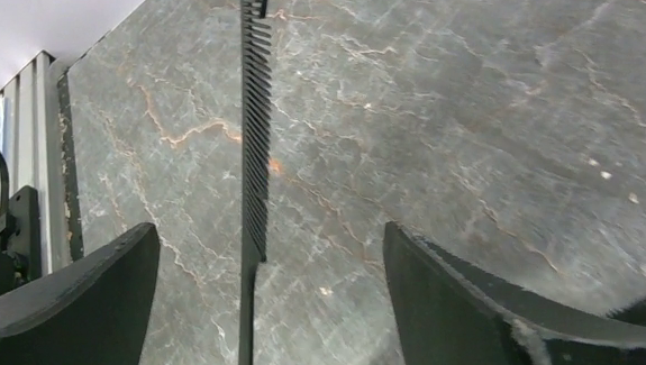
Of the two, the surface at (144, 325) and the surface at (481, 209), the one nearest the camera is the surface at (144, 325).
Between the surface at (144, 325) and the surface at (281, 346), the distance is 124 mm.
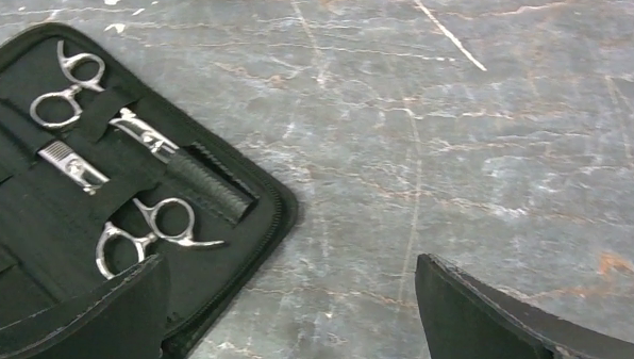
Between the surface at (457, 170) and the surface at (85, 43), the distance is 244 mm.
